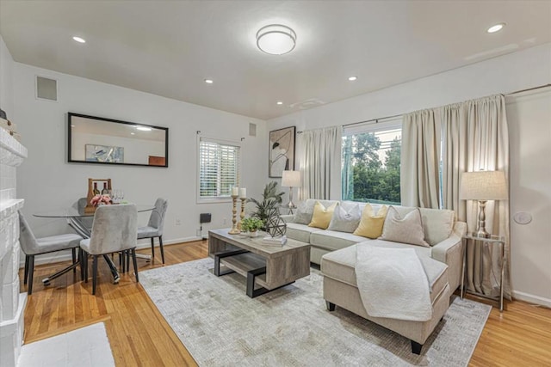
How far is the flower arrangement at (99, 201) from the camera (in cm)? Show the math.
Edges: (89, 201), (111, 198)
True span ≈ 26.7 cm
Span in the image = sqrt((111 - 89)^2 + (201 - 198)^2) = 22 px
Focal length ≈ 240 px
Distance = focal length * true span / span in the image = 240 * 26.7 / 22 = 291.3 cm
